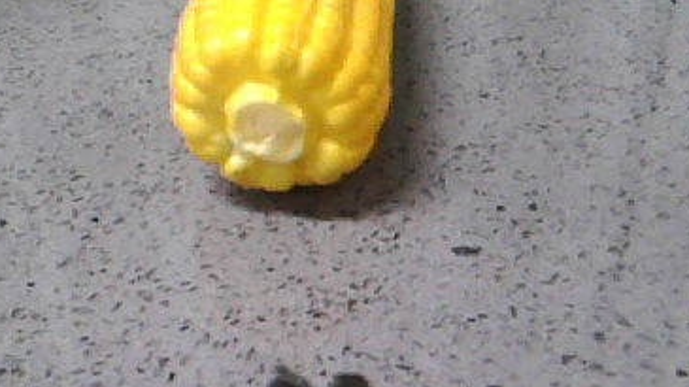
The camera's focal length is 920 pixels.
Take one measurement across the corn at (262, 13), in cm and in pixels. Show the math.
Actual size ≈ 5.1 cm
Endpoints: (183, 12), (392, 17)
Apparent size = sqrt((392 - 183)^2 + (17 - 12)^2) = 209 px
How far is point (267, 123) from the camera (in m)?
0.197
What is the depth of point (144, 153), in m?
0.238
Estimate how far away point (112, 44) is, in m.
0.287
